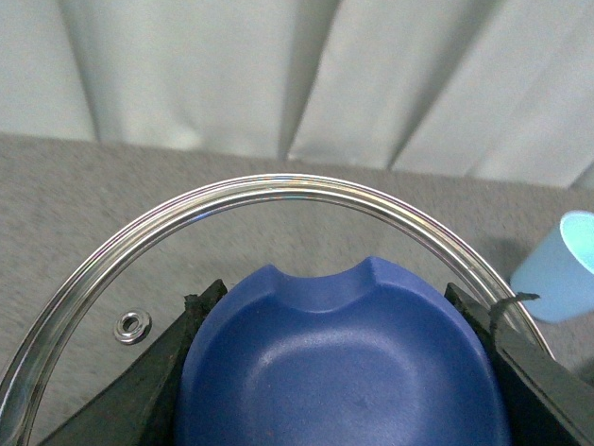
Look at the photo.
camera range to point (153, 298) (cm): 28.4
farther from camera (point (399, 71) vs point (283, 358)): point (399, 71)
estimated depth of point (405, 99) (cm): 37.5
